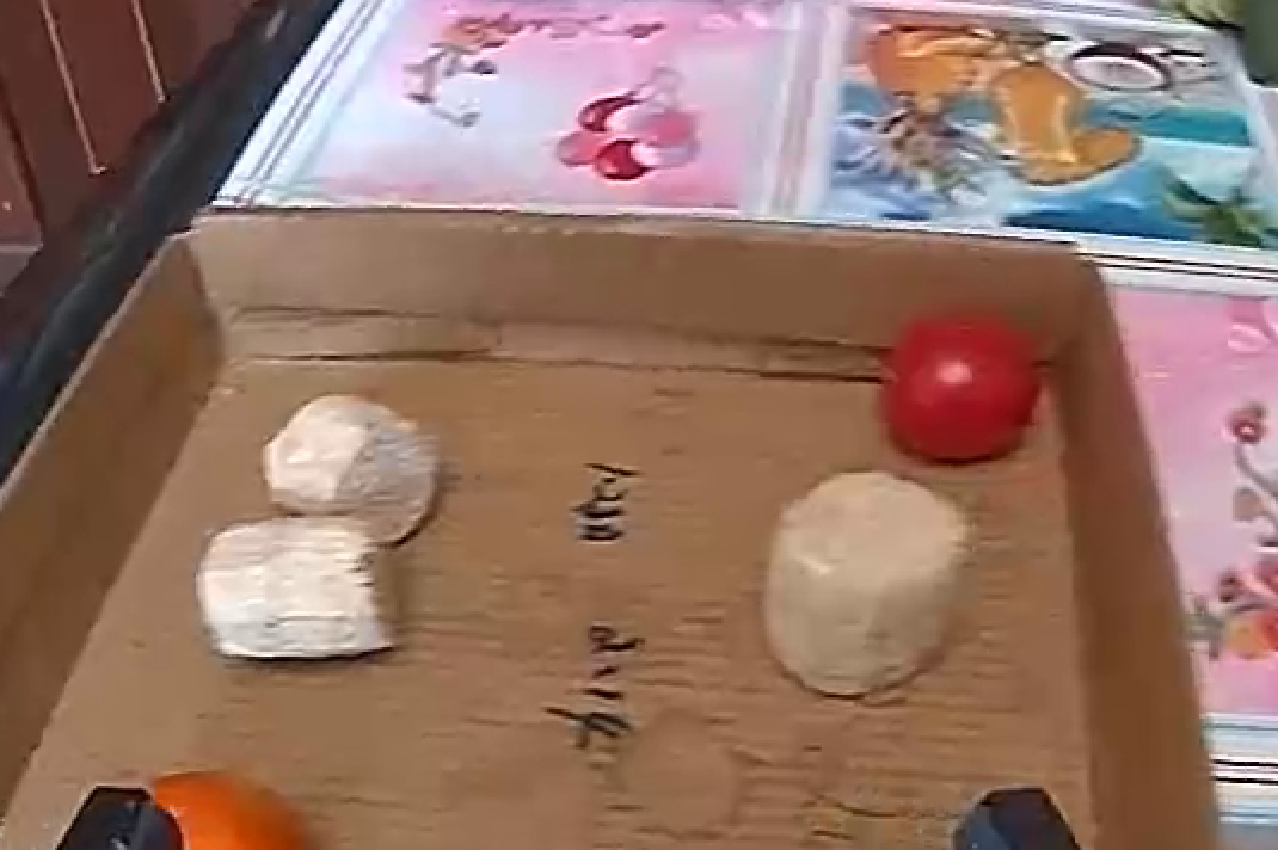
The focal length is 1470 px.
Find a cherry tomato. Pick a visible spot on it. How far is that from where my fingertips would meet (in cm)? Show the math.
Where the fingertips would meet: at (568, 808), depth ≈ 13.1 cm
Cherry tomato: at (956, 376), depth ≈ 29.0 cm
Ahead = object depth - fingertip depth = 29.0 - 13.1 = 15.9 cm
Right of the fingertips ≈ 7.8 cm
Down from the fingertips ≈ -4.5 cm
Distance = √(ahead² + right² + down²) = √(15.9² + 7.8² + (-4.5)²) = 18.3 cm
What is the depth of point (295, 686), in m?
0.269
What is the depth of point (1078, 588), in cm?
27.3
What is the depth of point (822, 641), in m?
0.249
